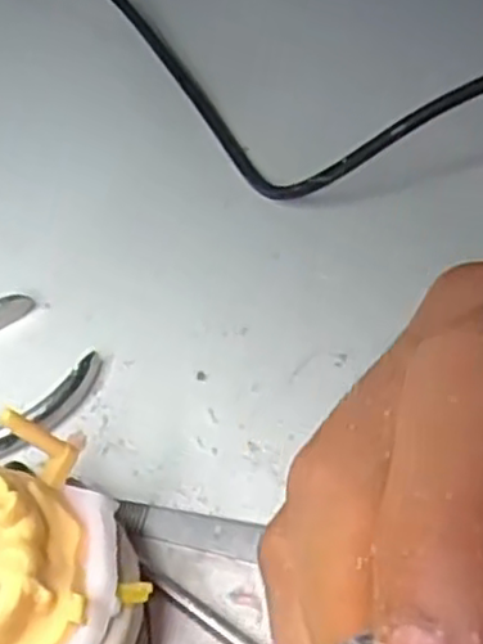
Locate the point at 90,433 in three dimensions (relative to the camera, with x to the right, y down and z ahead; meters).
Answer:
(-0.050, 0.037, 0.293)

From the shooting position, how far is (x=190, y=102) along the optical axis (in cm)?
36.9

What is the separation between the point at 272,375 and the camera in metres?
0.30

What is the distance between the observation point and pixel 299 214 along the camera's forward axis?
341 mm

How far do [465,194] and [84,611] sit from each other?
0.23m

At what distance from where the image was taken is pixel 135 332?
0.32 m

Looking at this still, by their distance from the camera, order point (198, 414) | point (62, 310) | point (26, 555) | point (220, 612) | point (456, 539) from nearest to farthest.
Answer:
1. point (456, 539)
2. point (26, 555)
3. point (220, 612)
4. point (198, 414)
5. point (62, 310)

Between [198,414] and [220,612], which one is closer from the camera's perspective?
[220,612]

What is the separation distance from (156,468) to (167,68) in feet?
0.59

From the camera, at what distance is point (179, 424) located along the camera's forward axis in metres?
0.29

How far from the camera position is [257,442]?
0.941 feet

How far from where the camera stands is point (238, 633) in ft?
0.82

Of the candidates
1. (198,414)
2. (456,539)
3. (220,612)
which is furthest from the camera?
(198,414)

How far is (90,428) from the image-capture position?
29.4 centimetres

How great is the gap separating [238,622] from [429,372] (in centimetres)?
16.8

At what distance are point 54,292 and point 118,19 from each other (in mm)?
139

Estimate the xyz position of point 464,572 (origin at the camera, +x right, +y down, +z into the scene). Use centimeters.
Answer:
(2.4, 2.7, 9.3)

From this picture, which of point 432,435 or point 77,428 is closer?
point 432,435

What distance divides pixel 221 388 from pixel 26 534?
0.344 feet

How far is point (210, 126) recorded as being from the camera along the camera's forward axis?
0.36m

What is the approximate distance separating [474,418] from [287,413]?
193 mm

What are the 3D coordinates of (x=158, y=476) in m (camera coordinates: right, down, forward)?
(-0.026, 0.049, 0.282)

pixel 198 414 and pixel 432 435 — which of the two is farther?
pixel 198 414
